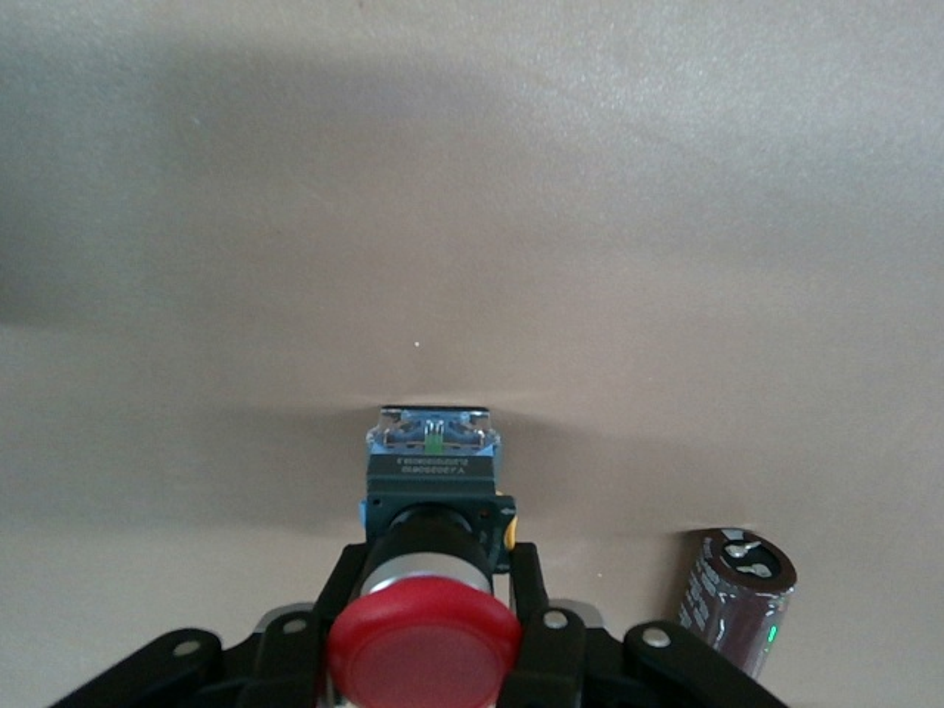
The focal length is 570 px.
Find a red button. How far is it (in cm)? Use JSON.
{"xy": [424, 642], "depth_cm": 10.4}
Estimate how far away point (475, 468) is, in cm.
15.1
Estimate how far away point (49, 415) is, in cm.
16.8
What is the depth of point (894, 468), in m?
0.195
